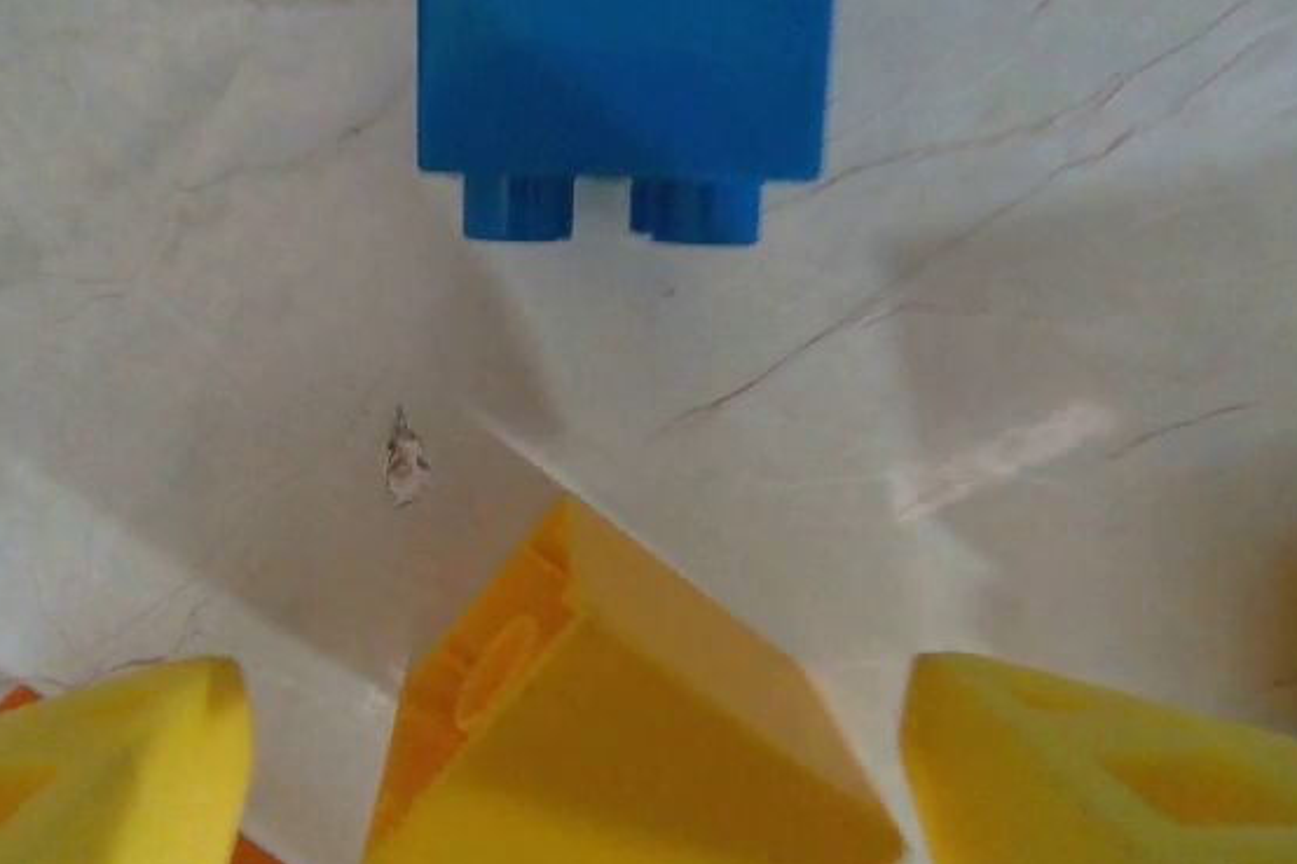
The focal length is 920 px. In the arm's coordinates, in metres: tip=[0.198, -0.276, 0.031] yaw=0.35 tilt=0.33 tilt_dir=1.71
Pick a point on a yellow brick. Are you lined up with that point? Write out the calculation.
Yellow brick: pixel (640, 729)
Going straight down, the gripper lands at: (574, 704)
Error right in the image ≈ 0.004 m
Error up in the image ≈ 0.005 m (measured in the arm's xy plane; from this camera angle, the point appears below the landing spot)
Image right, in the arm's axes = (cos(yaw), sin(yaw)) = (cos(0.35), sin(0.35)) = (0.939, 0.343)
Image up, in the arm's axes = (-sin(yaw), cos(yaw)) = (-0.343, 0.939)
Move = error right × image right + error up × image up = 0.004 × (0.939, 0.343) + 0.005 × (-0.343, 0.939) = (0.002, 0.006) m
Goal = tip + move = (0.198, -0.276) + (0.002, 0.006) = (0.200, -0.270) m
Length of the move = √(0.002² + 0.006²) = 0.006 m
Lined up (within 0.02 m)? 0.006 < 0.02, so yes
